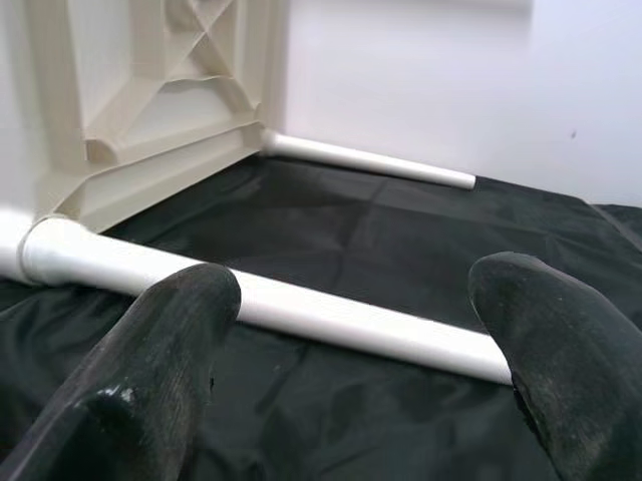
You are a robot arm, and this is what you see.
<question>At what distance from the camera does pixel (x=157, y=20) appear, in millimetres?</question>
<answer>about 357 millimetres</answer>
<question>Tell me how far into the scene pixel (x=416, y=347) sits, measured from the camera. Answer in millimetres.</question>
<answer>about 263 millimetres</answer>
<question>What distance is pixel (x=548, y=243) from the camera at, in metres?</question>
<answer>about 0.525 metres</answer>
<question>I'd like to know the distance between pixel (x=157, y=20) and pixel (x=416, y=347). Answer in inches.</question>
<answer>about 13.7 inches</answer>
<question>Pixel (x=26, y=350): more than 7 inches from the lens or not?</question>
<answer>yes</answer>
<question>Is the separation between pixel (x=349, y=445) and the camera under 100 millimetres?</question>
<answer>no</answer>
